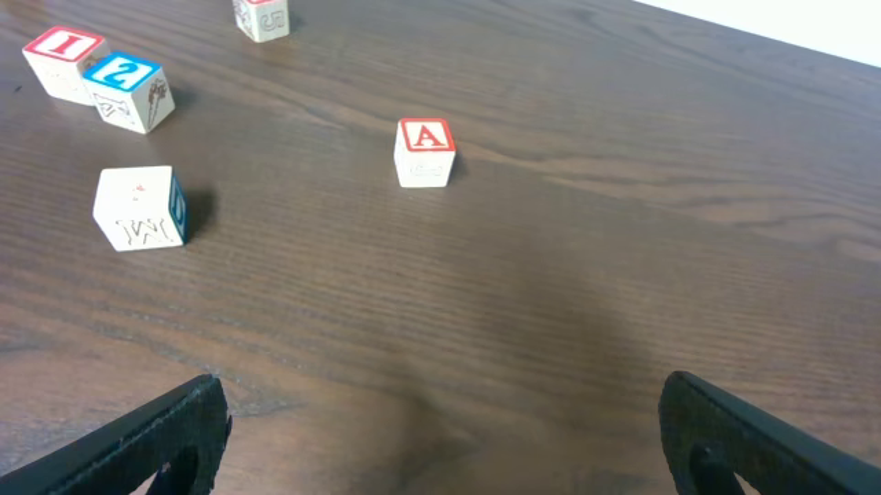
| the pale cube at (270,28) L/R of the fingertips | left |
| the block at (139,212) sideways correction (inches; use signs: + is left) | 5.4 |
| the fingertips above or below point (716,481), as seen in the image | above |
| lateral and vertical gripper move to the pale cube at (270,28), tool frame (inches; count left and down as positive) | (5.0, -3.2) |
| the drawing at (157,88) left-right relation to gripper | left |
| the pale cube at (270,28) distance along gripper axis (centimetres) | 30.2 |
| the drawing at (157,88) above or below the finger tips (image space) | above |
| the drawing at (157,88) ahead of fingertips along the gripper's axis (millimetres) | 202 |
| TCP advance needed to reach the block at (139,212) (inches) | 4.6 |
